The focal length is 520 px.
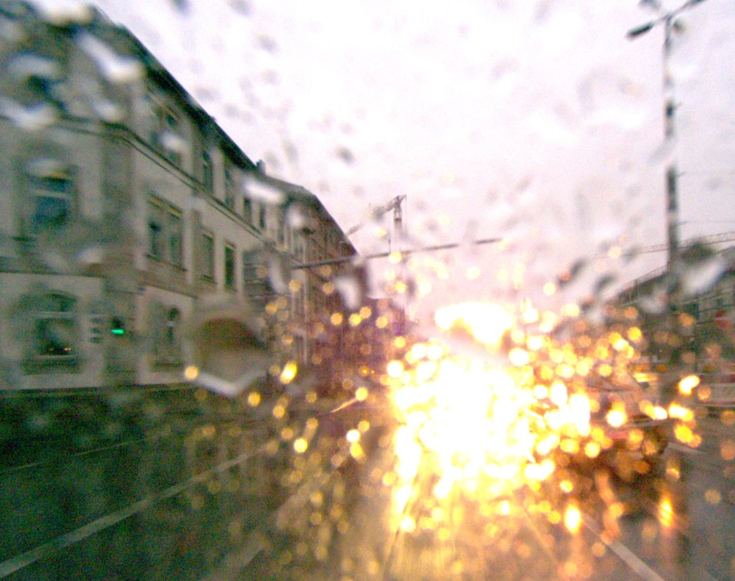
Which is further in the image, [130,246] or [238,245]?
[238,245]

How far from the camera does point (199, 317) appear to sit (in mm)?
22324

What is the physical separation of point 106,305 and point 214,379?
24.5 ft

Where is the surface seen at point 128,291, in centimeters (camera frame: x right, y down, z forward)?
(-739, 18, 1783)

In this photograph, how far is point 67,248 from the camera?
17338mm

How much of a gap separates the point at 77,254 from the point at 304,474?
41.2 ft

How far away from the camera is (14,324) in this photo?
16.6 metres

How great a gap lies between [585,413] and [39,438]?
15.7 meters

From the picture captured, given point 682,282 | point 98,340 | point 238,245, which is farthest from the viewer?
point 238,245

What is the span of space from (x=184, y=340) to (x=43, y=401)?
18.1 feet

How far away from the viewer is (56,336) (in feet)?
56.1

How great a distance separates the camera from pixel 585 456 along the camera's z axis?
297 inches

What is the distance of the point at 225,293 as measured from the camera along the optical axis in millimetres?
25745

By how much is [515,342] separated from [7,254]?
58867mm

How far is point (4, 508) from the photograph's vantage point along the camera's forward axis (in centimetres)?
1553

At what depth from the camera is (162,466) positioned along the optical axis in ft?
61.6

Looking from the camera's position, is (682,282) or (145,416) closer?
(682,282)

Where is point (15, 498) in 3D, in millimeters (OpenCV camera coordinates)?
(-10003, 6085, 15752)

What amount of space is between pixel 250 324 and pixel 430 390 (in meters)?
14.6

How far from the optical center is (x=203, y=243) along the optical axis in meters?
24.0

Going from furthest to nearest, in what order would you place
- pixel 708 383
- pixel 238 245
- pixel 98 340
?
pixel 238 245, pixel 98 340, pixel 708 383

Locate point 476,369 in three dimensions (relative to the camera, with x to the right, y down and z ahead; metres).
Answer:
(6.36, 4.55, 28.84)

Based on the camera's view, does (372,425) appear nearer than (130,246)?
Yes
